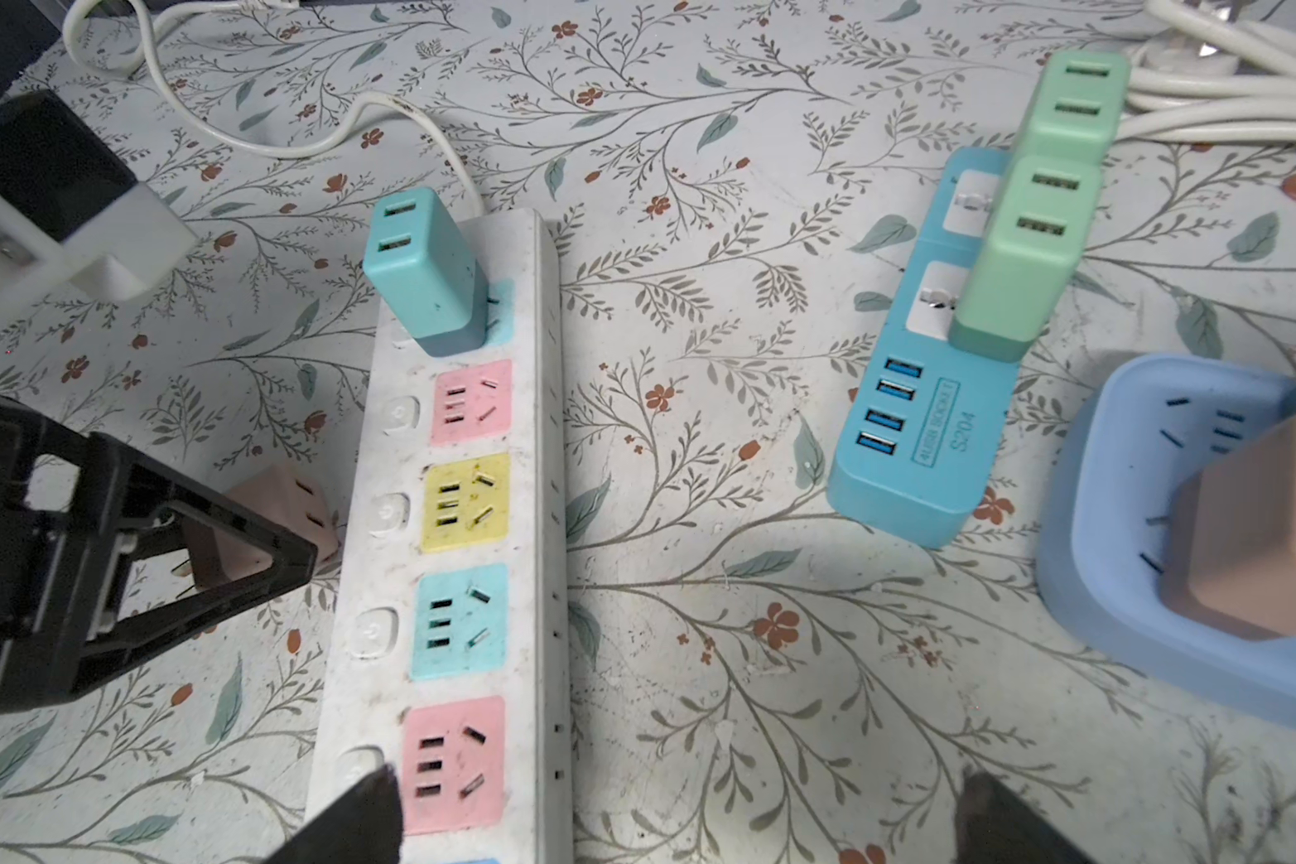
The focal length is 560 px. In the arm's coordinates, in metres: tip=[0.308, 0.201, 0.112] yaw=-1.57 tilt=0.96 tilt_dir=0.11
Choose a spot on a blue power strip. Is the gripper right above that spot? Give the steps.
Blue power strip: pixel (927, 419)
Spot straight below the gripper: (721, 798)
Gap right in the image ≈ 0.079 m
Gap up in the image ≈ 0.108 m
Image right, in the arm's axes = (cos(yaw), sin(yaw)) = (cos(-1.57), sin(-1.57)) = (0.001, -1.000)
Image up, in the arm's axes = (-sin(yaw), cos(yaw)) = (1.000, 0.001)
Move = gap right * image right + gap up * image up = 0.079 * (0.001, -1.000) + 0.108 * (1.000, 0.001) = (0.108, -0.079) m
New position = tip + move = (0.308, 0.201) + (0.108, -0.079) = (0.416, 0.122) m
Distance to move = sqrt(0.108^2 + (-0.079)^2) = 0.134 m
Lined up (within 0.02 m)? 0.134 >= 0.02, so no
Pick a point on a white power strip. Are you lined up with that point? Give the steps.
White power strip: pixel (446, 685)
Spot straight below the gripper: (721, 798)
Gap right in the image ≈ -0.086 m
Gap up in the image ≈ 0.031 m
Image right, in the arm's axes = (cos(yaw), sin(yaw)) = (cos(-1.57), sin(-1.57)) = (0.001, -1.000)
Image up, in the arm's axes = (-sin(yaw), cos(yaw)) = (1.000, 0.001)
Move = gap right * image right + gap up * image up = -0.086 * (0.001, -1.000) + 0.031 * (1.000, 0.001) = (0.031, 0.086) m
New position = tip + move = (0.308, 0.201) + (0.031, 0.086) = (0.339, 0.287) m
Distance to move = sqrt(0.031^2 + 0.086^2) = 0.091 m
Lined up (within 0.02 m)? 0.091 >= 0.02, so no
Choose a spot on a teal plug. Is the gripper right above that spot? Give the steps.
Teal plug: pixel (1032, 253)
Spot straight below the gripper: (721, 798)
Gap right in the image ≈ 0.101 m
Gap up in the image ≈ 0.128 m
Image right, in the arm's axes = (cos(yaw), sin(yaw)) = (cos(-1.57), sin(-1.57)) = (0.001, -1.000)
Image up, in the arm's axes = (-sin(yaw), cos(yaw)) = (1.000, 0.001)
Move = gap right * image right + gap up * image up = 0.101 * (0.001, -1.000) + 0.128 * (1.000, 0.001) = (0.128, -0.101) m
New position = tip + move = (0.308, 0.201) + (0.128, -0.101) = (0.436, 0.100) m
Distance to move = sqrt(0.128^2 + (-0.101)^2) = 0.163 m
Lined up (within 0.02 m)? 0.163 >= 0.02, so no
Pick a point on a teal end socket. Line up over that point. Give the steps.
Teal end socket: pixel (419, 263)
Spot straight below the gripper: (721, 798)
Gap right in the image ≈ -0.094 m
Gap up in the image ≈ 0.158 m
Image right, in the arm's axes = (cos(yaw), sin(yaw)) = (cos(-1.57), sin(-1.57)) = (0.001, -1.000)
Image up, in the arm's axes = (-sin(yaw), cos(yaw)) = (1.000, 0.001)
Move = gap right * image right + gap up * image up = -0.094 * (0.001, -1.000) + 0.158 * (1.000, 0.001) = (0.158, 0.094) m
New position = tip + move = (0.308, 0.201) + (0.158, 0.094) = (0.466, 0.295) m
Distance to move = sqrt(0.158^2 + 0.094^2) = 0.184 m
Lined up before moving (within 0.02 m)? 0.184 >= 0.02, so no
